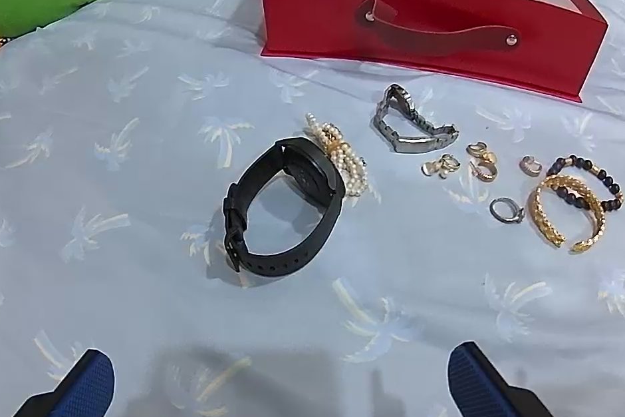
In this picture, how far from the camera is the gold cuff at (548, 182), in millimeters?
248
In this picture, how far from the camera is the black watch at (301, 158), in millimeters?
229
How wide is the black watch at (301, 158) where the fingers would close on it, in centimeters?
7.6
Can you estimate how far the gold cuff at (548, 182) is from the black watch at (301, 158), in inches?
7.2
